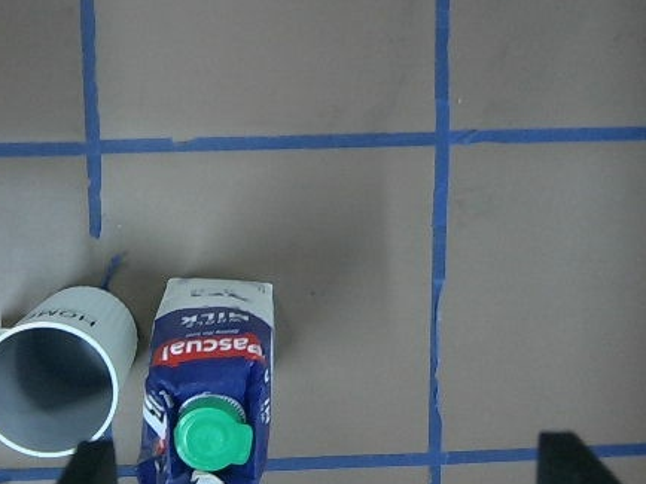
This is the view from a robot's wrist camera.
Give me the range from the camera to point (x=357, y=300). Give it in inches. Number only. 19.9
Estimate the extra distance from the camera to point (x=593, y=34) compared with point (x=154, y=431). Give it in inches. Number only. 6.1
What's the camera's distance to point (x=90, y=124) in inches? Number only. 18.2
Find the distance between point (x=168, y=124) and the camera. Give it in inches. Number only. 18.4
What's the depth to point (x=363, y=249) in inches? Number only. 19.7
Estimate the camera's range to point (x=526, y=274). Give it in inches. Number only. 20.3
